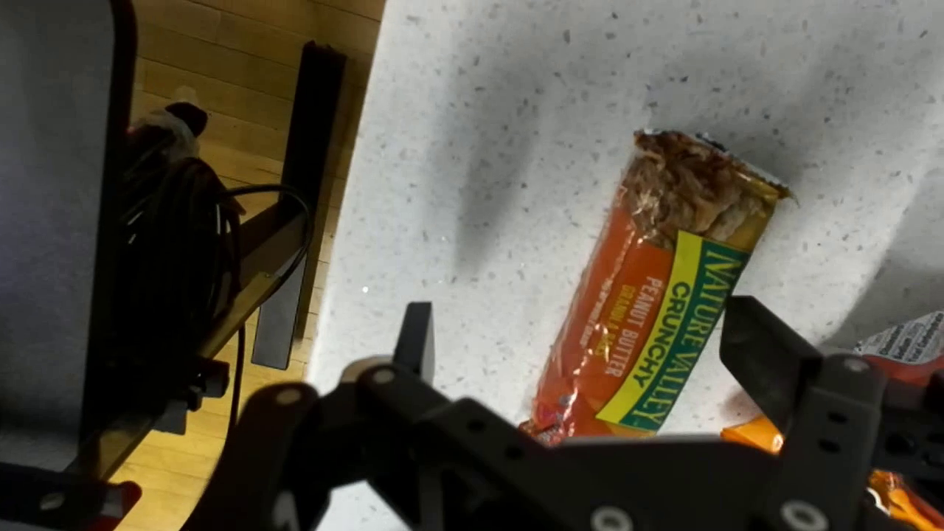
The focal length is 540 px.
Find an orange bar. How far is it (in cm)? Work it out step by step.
Pixel: (641, 295)
Edges: (583, 273), (714, 324)
Apparent size = √((714 − 583)² + (324 − 273)²) = 141 px
Real size ≈ 4.3 cm
Depth = focal length × real size / apparent size = 540 × 4.3 / 141 = 16.5 cm
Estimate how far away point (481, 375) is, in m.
0.200
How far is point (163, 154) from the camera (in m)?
0.347
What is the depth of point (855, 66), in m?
0.171
